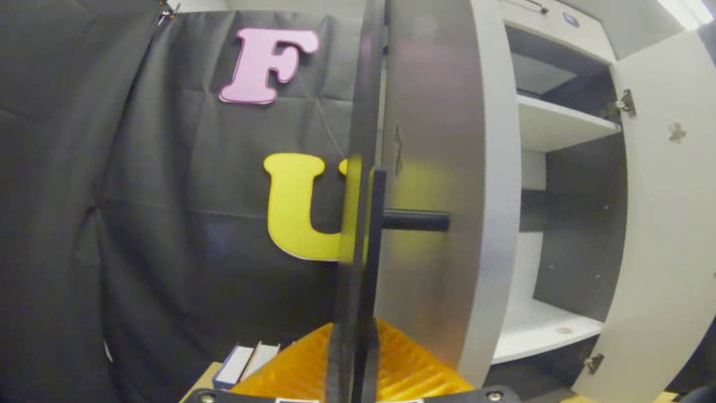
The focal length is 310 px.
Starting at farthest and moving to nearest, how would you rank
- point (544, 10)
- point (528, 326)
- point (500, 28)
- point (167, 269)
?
point (167, 269) → point (528, 326) → point (544, 10) → point (500, 28)

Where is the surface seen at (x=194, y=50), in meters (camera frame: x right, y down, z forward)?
(-0.602, -0.613, 0.849)

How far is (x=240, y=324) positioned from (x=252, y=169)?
55.7 cm

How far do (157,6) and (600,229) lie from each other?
1633 mm

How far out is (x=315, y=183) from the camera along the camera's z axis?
875 mm

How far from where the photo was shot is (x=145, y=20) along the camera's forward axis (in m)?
0.69

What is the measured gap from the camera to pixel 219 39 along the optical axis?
876mm

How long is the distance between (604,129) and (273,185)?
2.839 feet

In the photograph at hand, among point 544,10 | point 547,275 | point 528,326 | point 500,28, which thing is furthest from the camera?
point 547,275

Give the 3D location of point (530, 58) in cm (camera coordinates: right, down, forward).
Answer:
(40.4, -36.3, 53.7)

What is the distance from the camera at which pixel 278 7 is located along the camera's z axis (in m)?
2.28

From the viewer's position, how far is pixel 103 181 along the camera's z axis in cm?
69.1

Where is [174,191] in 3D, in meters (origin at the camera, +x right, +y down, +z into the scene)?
(-0.555, -0.022, 0.792)

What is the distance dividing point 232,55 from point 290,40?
0.730 ft

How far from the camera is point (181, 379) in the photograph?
0.78m

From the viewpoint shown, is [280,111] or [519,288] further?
[280,111]

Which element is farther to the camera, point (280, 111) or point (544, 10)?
point (280, 111)

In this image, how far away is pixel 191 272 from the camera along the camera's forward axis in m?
0.80

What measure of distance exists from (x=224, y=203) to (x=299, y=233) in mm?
245

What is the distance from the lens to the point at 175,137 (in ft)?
2.66

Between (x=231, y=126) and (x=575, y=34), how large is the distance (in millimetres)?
983

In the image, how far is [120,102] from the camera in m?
0.70

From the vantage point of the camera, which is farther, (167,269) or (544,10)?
(167,269)
